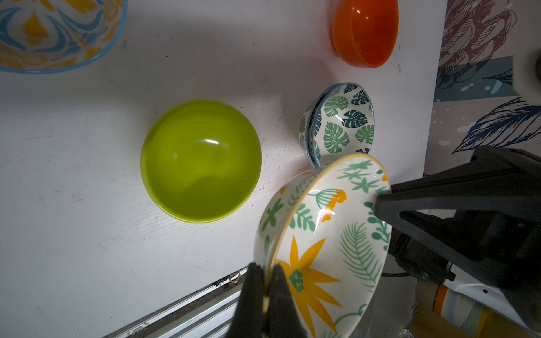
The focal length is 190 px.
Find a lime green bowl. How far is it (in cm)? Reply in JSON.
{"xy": [201, 148], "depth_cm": 21.8}
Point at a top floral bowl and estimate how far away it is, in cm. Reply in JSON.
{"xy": [55, 34], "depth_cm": 15.2}
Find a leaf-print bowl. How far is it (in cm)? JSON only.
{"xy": [322, 234], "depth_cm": 15.4}
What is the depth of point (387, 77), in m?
0.39
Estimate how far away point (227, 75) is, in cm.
22.9
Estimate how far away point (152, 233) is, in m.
0.22
